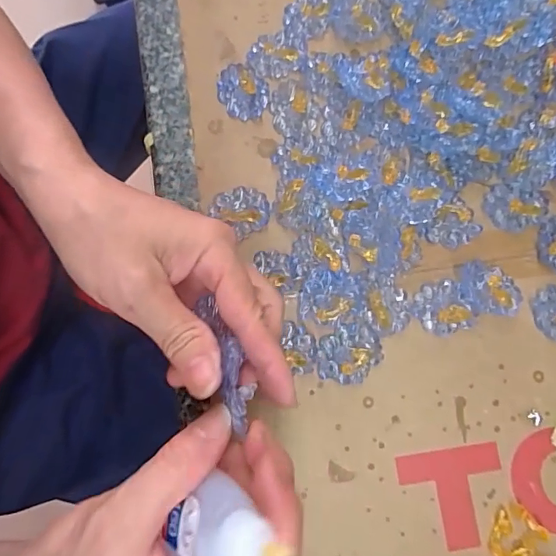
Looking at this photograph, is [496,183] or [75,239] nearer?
[75,239]

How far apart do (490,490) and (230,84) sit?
0.925 feet

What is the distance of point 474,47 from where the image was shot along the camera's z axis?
26.7cm

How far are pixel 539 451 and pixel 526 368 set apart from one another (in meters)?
0.045

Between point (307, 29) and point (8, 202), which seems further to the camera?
point (8, 202)

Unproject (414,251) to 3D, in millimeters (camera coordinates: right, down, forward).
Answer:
(80, -17, 270)

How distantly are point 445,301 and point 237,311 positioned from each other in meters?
0.136

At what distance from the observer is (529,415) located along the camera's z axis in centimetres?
27.3

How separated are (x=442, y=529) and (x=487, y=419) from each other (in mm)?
63

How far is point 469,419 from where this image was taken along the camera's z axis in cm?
27.3

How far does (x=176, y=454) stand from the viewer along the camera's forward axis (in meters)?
0.189

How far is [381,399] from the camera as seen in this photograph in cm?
27.1

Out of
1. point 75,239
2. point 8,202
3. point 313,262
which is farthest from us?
point 8,202

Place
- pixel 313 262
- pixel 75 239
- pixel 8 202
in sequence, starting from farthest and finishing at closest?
pixel 8 202
pixel 313 262
pixel 75 239

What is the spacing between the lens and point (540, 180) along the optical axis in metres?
0.271

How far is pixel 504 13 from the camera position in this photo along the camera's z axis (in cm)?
26.0

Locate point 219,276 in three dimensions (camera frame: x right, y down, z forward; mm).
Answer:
(-25, -2, 198)

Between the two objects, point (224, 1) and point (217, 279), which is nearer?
point (217, 279)

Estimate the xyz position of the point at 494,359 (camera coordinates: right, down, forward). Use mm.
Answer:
(125, 45, 275)

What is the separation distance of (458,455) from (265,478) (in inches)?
5.68

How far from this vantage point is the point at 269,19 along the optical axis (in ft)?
0.931

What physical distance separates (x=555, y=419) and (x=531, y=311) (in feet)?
0.200

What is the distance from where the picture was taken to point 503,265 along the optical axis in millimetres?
279
